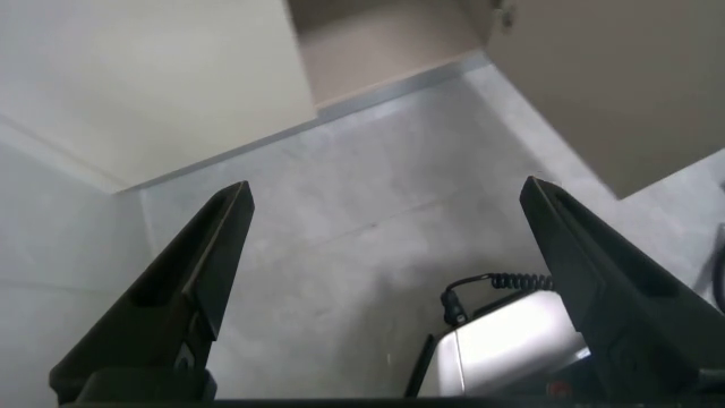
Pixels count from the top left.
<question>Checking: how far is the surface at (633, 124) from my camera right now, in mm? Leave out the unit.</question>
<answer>533</answer>
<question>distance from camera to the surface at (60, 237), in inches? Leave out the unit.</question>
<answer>22.6</answer>
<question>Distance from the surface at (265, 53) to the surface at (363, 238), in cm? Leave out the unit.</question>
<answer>37.9</answer>
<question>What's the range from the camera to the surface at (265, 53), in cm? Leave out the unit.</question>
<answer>53.1</answer>
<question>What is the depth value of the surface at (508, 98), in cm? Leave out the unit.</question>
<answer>81.0</answer>
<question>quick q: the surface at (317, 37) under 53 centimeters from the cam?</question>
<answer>nope</answer>
